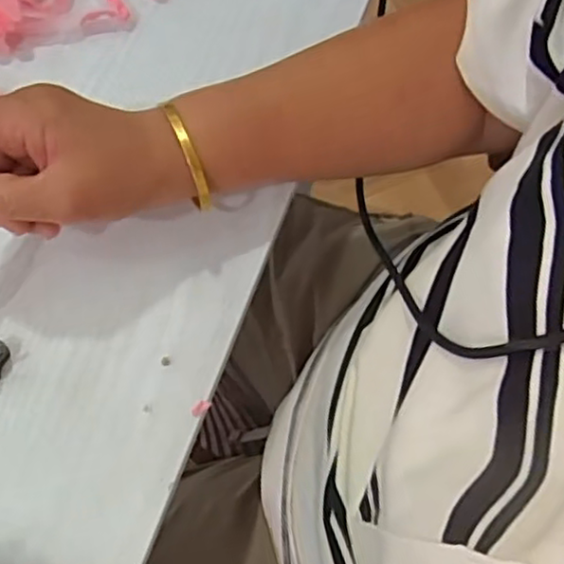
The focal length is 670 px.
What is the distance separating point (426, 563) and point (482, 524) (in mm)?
30

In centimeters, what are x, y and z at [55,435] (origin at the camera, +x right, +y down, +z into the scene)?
(-11.7, 7.9, 33.4)

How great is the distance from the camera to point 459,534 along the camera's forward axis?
0.247 meters

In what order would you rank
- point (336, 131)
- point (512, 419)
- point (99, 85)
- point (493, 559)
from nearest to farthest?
1. point (493, 559)
2. point (512, 419)
3. point (336, 131)
4. point (99, 85)

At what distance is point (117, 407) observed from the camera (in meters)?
0.344

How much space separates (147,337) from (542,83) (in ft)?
0.763

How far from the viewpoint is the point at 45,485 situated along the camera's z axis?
0.326 m

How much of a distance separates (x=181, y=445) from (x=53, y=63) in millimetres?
254

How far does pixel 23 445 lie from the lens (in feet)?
1.087

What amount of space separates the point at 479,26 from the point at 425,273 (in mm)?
133

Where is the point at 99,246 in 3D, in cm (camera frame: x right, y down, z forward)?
(-10.7, -2.0, 37.8)

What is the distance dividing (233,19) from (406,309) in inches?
8.72

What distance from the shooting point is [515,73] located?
0.337 m

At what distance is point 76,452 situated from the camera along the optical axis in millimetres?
333

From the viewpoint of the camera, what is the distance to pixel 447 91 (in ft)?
1.231

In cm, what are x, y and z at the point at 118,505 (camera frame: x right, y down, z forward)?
(-8.2, 11.1, 32.7)

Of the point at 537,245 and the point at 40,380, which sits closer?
the point at 537,245

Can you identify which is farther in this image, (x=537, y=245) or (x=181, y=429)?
(x=181, y=429)

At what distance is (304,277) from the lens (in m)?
0.528

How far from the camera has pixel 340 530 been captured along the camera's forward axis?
368mm

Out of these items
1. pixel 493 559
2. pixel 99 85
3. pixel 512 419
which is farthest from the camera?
pixel 99 85

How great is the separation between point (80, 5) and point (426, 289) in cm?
28.4

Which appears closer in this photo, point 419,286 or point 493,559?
point 493,559
